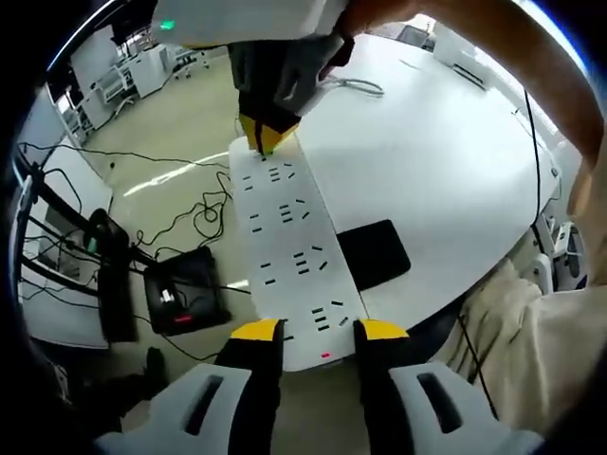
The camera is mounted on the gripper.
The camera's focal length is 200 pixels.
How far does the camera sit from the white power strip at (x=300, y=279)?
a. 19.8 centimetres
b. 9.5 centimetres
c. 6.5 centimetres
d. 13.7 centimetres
d
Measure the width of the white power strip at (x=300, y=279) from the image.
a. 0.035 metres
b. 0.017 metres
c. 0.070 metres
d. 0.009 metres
c
